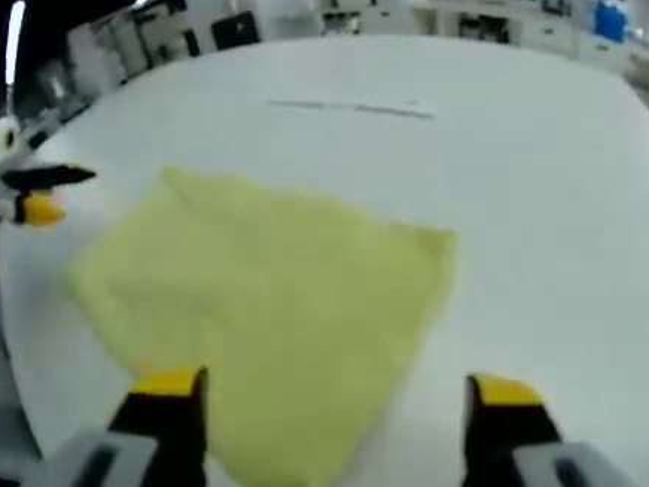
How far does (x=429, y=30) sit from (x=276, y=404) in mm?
2913

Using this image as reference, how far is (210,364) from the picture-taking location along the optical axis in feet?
0.617

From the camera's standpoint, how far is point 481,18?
130.40 inches

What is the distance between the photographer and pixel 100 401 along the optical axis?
174mm

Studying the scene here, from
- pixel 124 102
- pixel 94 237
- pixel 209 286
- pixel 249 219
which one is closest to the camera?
pixel 209 286

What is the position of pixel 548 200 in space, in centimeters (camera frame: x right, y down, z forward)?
(20.1, -3.6, 22.7)

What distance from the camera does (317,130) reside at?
1.274 ft

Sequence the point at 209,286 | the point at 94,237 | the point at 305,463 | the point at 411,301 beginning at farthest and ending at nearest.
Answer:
the point at 94,237 → the point at 209,286 → the point at 411,301 → the point at 305,463

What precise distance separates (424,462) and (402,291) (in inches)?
4.28

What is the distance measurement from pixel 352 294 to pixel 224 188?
197mm

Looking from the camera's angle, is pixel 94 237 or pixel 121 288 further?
pixel 94 237

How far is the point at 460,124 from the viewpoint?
0.340 m

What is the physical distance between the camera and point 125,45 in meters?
4.139

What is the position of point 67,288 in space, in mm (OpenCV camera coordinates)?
(-299, 56, 271)

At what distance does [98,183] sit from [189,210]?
0.995ft

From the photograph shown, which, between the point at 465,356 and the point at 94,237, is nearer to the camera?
the point at 465,356

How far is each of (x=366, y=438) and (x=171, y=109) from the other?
770mm

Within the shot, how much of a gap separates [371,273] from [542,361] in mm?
129

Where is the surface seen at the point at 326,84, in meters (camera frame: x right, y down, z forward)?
(0.003, -0.293, 0.524)

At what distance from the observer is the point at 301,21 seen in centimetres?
242.6

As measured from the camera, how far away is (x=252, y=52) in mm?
961

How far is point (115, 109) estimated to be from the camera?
0.930m

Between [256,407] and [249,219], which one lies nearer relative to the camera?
[256,407]
